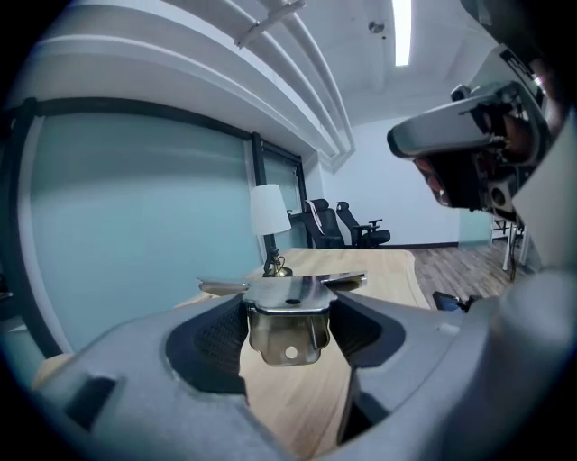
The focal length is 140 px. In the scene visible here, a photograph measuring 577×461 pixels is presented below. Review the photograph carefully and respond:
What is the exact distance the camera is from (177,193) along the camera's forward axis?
2.187 feet

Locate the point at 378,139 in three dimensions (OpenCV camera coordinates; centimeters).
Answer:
(162.8, -164.0, 195.0)

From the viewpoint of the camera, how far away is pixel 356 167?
7.418 ft

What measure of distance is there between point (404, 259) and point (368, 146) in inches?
97.32

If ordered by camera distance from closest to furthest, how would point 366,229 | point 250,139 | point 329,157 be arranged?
point 250,139
point 366,229
point 329,157

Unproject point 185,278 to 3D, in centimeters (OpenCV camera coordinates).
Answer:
(-63.1, 30.5, 69.0)

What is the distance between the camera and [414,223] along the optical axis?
1899mm

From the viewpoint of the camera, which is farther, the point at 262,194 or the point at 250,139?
the point at 250,139

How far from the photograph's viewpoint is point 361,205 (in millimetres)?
2339

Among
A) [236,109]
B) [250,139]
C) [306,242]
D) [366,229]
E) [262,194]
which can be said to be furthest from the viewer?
[306,242]

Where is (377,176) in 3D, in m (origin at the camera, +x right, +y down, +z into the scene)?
(1.590, -0.937, 2.108)

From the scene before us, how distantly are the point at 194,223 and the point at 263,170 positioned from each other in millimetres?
743

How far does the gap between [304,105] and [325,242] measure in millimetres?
1458

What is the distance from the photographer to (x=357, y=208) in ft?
7.826

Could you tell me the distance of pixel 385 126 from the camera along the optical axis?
5.979 feet

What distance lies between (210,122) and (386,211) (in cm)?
272.8

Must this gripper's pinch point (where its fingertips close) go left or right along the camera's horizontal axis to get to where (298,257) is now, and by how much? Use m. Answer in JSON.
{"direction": "right", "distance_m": 0.052}

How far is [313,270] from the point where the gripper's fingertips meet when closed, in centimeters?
51.9

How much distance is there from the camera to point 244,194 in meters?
1.121

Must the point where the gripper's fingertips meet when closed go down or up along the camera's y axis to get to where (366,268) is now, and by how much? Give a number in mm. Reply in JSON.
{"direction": "down", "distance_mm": 116}

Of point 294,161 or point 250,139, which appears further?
point 294,161

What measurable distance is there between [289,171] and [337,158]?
1.297 meters

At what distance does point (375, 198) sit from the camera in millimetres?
2192

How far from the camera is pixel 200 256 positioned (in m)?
0.787

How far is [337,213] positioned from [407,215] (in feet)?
4.422

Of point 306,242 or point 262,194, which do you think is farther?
point 306,242

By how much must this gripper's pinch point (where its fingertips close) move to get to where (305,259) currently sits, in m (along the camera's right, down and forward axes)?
(0.084, 0.118, 0.630)
